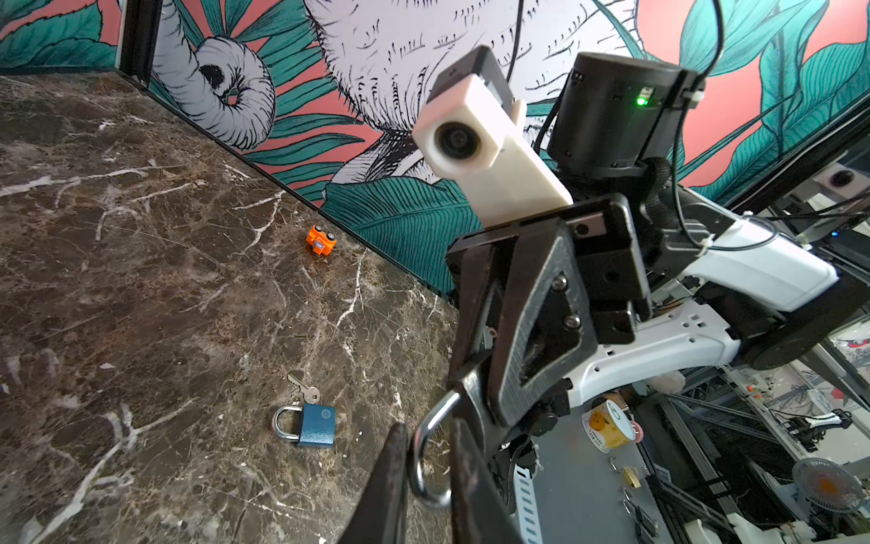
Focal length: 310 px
Question: If the orange toy were picked up and set down right beside the blue padlock, would it have moved mostly toward the camera or away from the camera?
Answer: toward the camera

Question: Leaving out the nearer of the blue padlock and the orange toy to the camera, is the blue padlock the one left?
Answer: no

